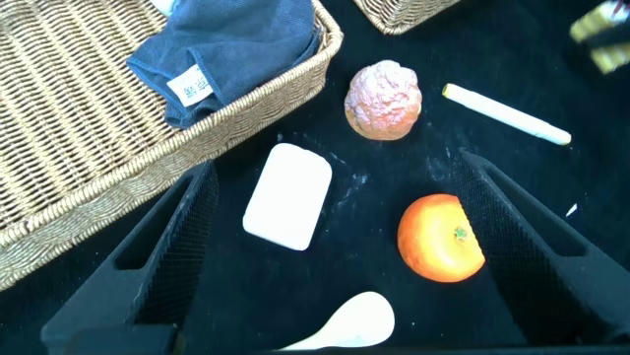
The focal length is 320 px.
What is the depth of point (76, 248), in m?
0.252
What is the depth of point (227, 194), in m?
0.286
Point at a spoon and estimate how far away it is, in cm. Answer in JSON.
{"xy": [359, 325], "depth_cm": 26.2}
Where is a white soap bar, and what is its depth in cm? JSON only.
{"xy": [283, 210], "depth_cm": 26.8}
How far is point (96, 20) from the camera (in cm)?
30.5
